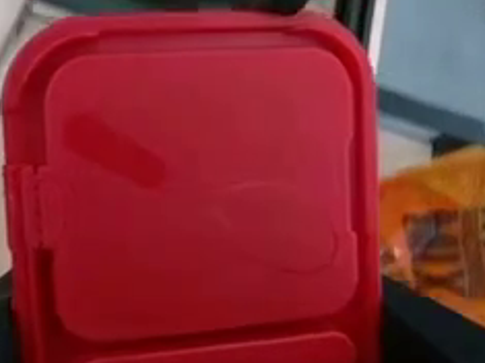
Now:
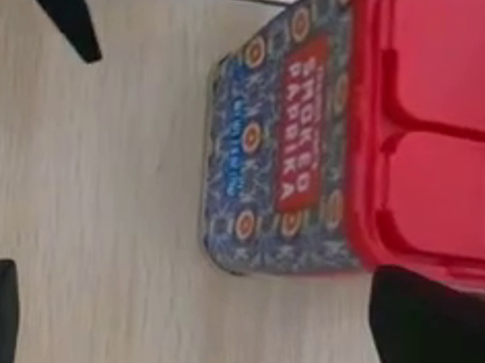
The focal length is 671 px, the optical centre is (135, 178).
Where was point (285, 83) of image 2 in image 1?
hidden
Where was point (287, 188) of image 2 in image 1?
hidden
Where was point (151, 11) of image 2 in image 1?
hidden
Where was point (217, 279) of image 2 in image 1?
hidden
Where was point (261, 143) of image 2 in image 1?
hidden
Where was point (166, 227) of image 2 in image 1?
hidden
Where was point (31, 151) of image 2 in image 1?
hidden
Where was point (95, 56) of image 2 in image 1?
hidden
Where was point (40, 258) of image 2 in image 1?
hidden
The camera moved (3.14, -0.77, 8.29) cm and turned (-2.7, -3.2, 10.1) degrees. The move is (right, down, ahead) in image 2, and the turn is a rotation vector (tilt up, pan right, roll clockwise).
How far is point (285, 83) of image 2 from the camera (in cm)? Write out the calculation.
Same point in image 1: hidden, so can't triangulate
Depth by eye ≈ 15.4 cm
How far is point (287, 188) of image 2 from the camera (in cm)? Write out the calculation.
Same point in image 1: hidden, so can't triangulate
Depth by eye ≈ 14.7 cm
